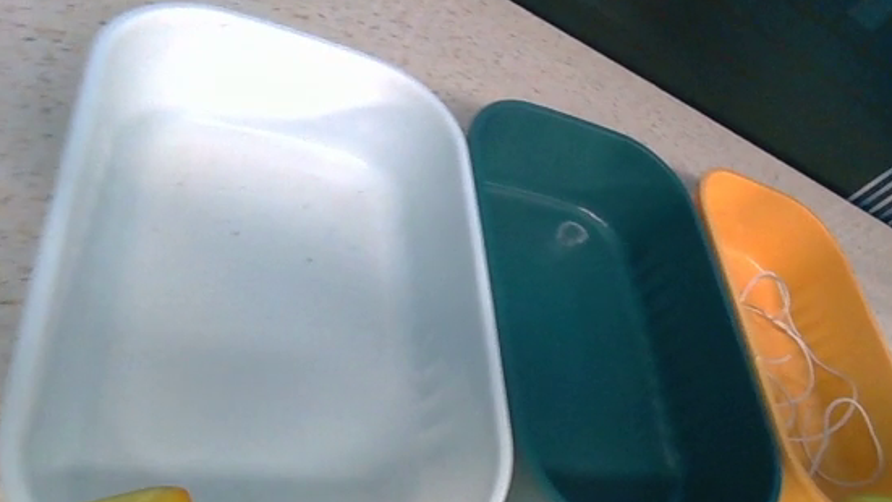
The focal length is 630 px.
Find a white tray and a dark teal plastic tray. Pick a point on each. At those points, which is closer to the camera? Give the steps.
White tray: pixel (258, 324), depth ≈ 28.5 cm
Dark teal plastic tray: pixel (646, 438), depth ≈ 36.9 cm
Compare the depths: 28.5 < 36.9
Closer to the camera: white tray
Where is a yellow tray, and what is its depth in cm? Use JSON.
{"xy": [756, 224], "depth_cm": 49.4}
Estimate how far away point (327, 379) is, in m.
0.288
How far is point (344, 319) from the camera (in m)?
0.308
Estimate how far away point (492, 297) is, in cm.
28.1
